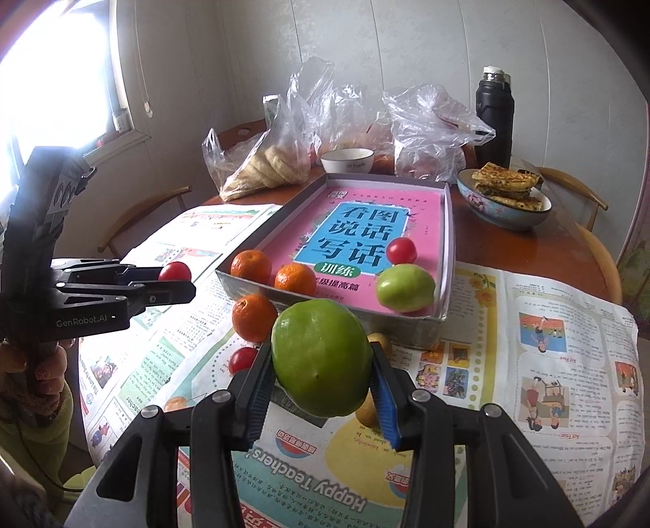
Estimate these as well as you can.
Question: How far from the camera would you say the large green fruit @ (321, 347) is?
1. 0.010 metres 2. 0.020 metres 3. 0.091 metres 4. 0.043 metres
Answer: 3

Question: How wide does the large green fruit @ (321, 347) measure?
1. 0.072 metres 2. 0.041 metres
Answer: 2

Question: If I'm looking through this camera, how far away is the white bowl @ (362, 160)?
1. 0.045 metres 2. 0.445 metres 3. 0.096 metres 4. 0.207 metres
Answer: 2

